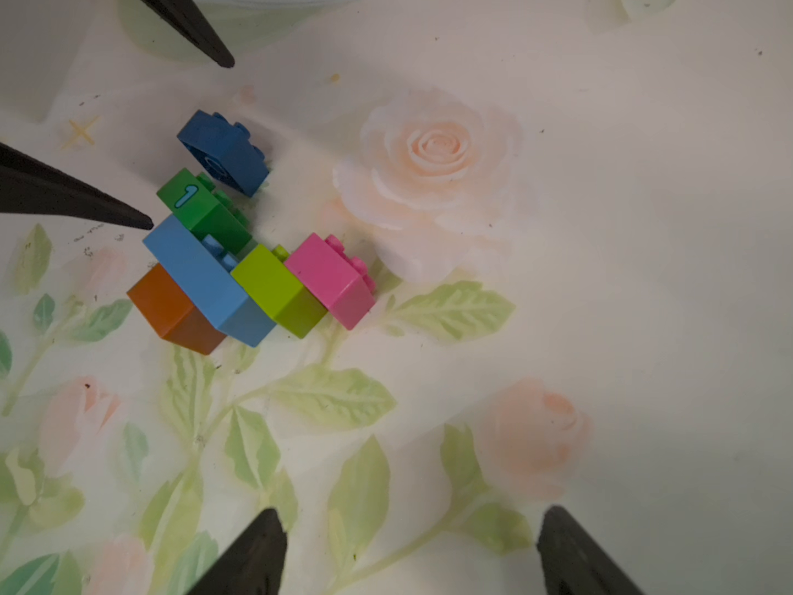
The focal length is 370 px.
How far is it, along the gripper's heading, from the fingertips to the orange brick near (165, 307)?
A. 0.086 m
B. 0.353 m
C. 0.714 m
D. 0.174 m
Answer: A
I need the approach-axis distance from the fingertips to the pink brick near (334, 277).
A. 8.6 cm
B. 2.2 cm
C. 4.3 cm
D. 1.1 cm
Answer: A
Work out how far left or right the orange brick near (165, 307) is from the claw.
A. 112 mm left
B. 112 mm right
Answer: A
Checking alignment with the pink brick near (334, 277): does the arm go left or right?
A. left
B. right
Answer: A
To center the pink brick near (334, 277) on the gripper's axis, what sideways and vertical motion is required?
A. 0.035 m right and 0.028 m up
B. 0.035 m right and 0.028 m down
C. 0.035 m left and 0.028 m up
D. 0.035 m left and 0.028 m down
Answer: C
